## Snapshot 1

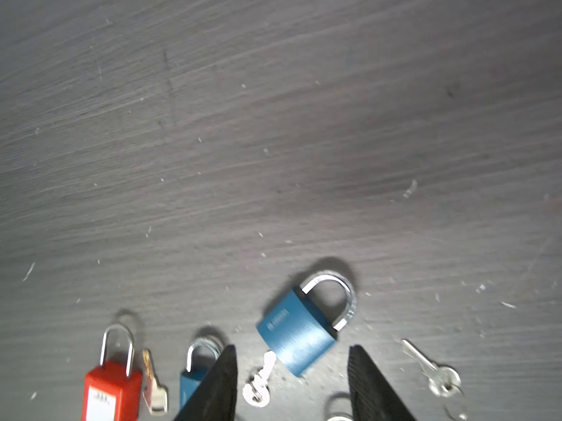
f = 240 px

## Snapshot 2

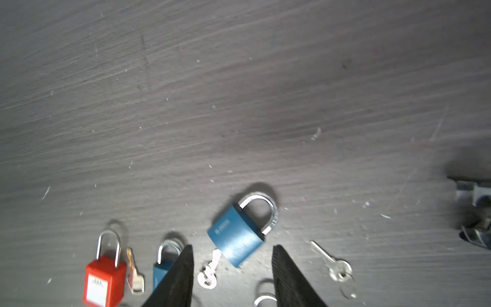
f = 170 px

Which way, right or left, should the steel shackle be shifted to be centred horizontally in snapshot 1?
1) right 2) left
1) right
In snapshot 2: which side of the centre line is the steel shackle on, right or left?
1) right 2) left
2) left
